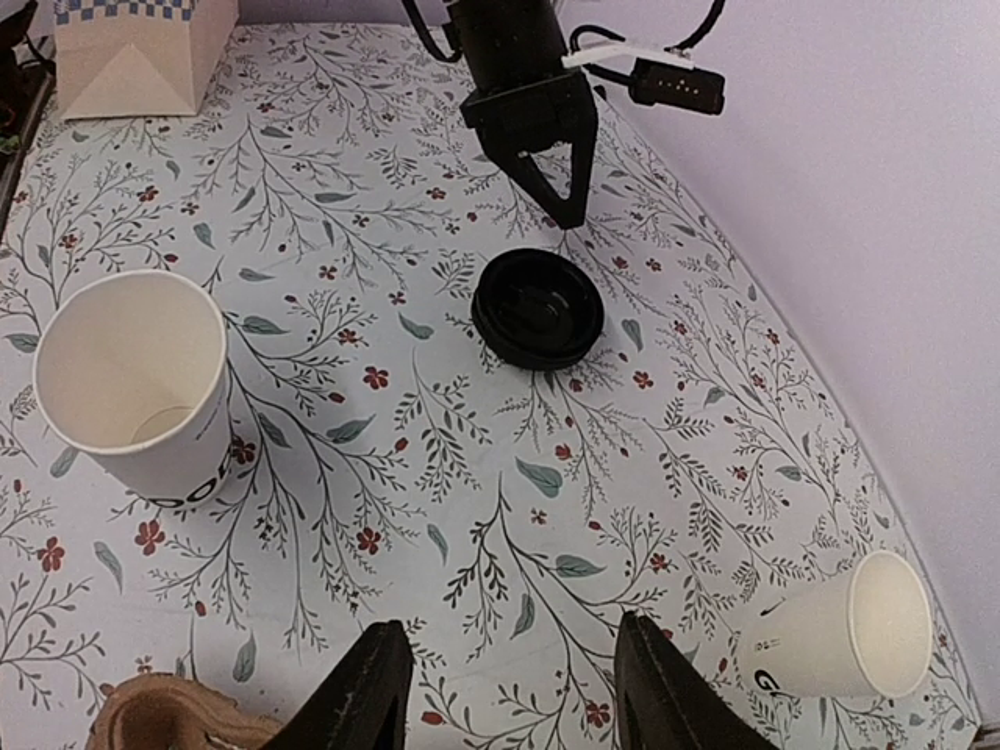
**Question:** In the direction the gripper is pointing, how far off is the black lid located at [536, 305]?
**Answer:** 30.0 centimetres

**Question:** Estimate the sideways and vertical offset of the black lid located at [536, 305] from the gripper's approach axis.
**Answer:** 2.5 centimetres to the right; 3.1 centimetres down

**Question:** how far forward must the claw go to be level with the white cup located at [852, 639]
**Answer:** 6.5 centimetres

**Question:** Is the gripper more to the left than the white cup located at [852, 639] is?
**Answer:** yes

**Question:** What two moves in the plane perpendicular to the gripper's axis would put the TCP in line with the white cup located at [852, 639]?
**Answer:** 17.6 centimetres to the right; 12.3 centimetres down

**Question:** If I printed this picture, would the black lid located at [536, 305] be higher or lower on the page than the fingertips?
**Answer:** higher

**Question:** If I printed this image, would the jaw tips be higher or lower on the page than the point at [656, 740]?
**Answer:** higher

